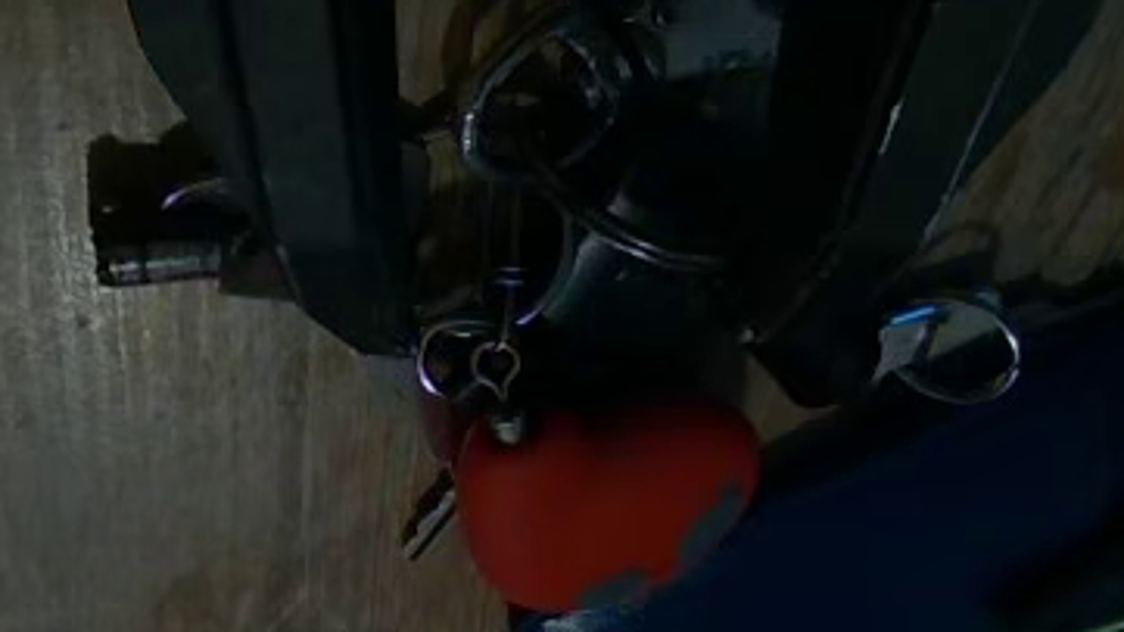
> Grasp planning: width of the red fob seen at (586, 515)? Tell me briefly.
The estimated width of the red fob seen at (586, 515) is 3.9 cm.
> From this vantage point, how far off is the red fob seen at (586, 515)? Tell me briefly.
The distance from the camera to the red fob seen at (586, 515) is 15.5 cm.
